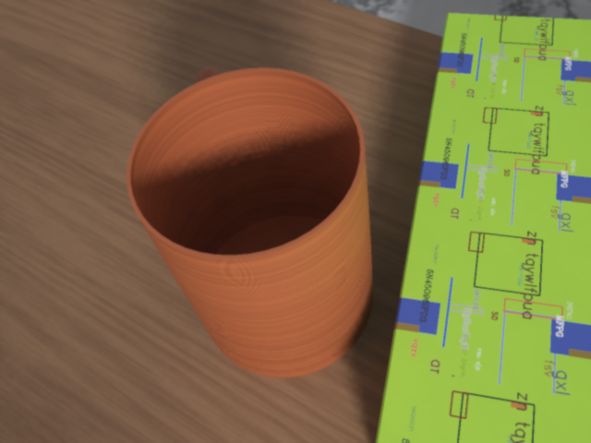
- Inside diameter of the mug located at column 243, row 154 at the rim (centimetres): 7.5
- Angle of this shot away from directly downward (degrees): 34
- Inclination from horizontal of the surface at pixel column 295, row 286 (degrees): 90
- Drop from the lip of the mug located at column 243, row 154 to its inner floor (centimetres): 9.1
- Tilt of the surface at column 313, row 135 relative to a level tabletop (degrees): 90
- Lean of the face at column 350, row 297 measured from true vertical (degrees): 1
